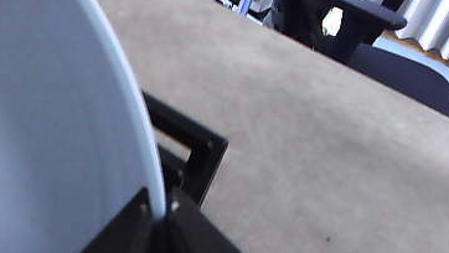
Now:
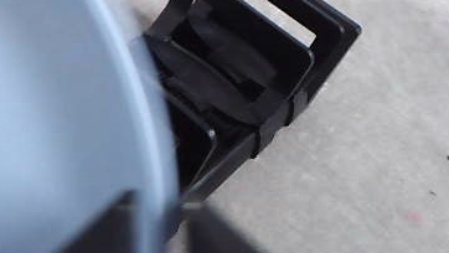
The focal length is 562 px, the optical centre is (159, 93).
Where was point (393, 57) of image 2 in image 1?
[279, 150]
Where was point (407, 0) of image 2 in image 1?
[291, 93]
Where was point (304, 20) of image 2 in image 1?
[181, 138]
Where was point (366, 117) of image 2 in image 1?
[253, 211]
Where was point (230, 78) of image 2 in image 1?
hidden
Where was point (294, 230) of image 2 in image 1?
out of view
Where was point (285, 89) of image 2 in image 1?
hidden
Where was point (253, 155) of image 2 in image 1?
out of view
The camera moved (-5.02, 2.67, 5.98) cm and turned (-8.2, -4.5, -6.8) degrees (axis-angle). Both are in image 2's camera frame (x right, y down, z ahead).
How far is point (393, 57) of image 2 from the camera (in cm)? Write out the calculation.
Same point in image 1: (279, 150)
Lens distortion: small
Without the rotation = (279, 150) rotated by (8.2, 4.5, 6.8) degrees = (322, 86)
Parallax in x = 322 - 393 = -71 px
Pixels from centre = 322 - 159 = 163 px
Depth = (focal length * move right - pixels from centre * move ahead) / parallax = (562 * (-5.02) - 163 * 5.98) / (-71) = (-2821.24 - 974.74) / (-71) = -3795.98 / (-71) = 53.5 cm
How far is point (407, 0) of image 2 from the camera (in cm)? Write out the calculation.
Same point in image 1: (291, 93)
Lens distortion: small
Without the rotation = (291, 93) rotated by (8.2, 4.5, 6.8) degrees = (344, 30)
Parallax in x = 344 - 407 = -63 px
Pixels from centre = 344 - 159 = 185 px
Depth = (focal length * move right - pixels from centre * move ahead) / parallax = (562 * (-5.02) - 185 * 5.98) / (-63) = (-2821.24 - 1106.3) / (-63) = -3927.54 / (-63) = 62.3 cm
